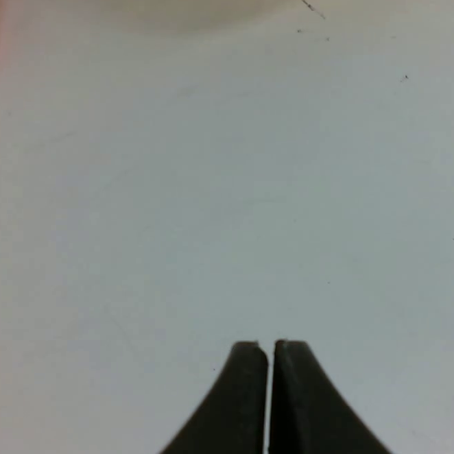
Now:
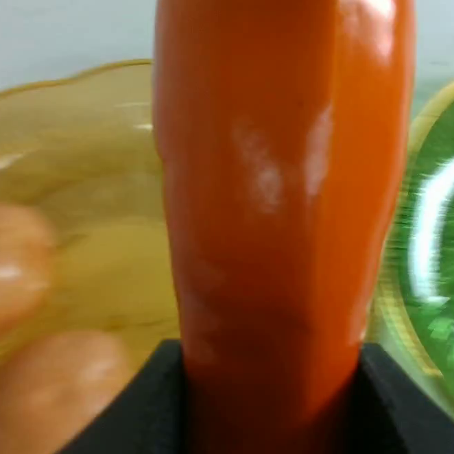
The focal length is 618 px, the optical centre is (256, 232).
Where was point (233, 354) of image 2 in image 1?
moved
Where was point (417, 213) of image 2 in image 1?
out of view
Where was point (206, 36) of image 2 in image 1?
moved
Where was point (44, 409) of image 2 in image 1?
out of view
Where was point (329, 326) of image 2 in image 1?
moved
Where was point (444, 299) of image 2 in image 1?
out of view
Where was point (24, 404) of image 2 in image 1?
out of view
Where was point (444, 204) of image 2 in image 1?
out of view
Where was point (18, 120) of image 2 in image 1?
out of view
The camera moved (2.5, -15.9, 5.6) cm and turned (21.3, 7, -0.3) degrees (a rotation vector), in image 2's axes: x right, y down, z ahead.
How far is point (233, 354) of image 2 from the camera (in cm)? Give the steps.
Same point in image 1: it moved, so can't triangulate
Depth by eye ≈ 10.1 cm
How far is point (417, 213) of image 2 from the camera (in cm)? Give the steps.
Same point in image 1: out of view, so can't triangulate
Depth by eye ≈ 33.1 cm
